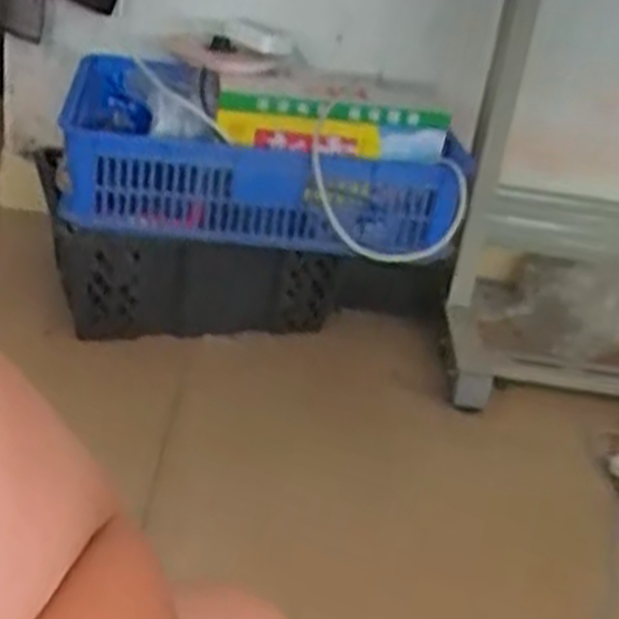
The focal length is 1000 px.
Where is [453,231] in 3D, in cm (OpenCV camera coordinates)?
(19.5, -10.5, 136.6)

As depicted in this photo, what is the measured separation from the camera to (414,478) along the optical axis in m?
1.581

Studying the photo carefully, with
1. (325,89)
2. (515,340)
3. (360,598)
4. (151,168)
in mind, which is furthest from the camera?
(515,340)

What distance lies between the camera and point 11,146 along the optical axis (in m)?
1.760

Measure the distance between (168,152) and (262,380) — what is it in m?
0.481

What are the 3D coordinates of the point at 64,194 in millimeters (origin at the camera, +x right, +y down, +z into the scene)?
(-348, -163, 1395)

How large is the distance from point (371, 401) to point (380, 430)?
0.050 m

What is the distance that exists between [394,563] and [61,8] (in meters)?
1.059

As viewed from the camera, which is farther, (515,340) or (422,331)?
(515,340)

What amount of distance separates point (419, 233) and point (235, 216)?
260 millimetres

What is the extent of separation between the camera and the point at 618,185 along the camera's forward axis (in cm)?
208.2

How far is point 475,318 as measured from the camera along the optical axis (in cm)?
182.2

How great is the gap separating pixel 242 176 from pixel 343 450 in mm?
514

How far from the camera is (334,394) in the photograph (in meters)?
1.608

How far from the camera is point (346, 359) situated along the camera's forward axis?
62.37 inches

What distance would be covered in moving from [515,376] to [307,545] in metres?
0.443

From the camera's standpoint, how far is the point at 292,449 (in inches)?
65.17

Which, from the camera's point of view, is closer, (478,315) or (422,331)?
(422,331)

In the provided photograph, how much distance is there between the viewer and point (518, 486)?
149.6cm

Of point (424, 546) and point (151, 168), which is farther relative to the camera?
point (424, 546)

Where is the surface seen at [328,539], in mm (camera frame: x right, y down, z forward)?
(31, 381, 1656)

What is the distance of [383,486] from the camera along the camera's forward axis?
5.267 ft

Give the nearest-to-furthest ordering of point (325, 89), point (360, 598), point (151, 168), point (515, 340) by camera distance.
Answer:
1. point (151, 168)
2. point (325, 89)
3. point (360, 598)
4. point (515, 340)
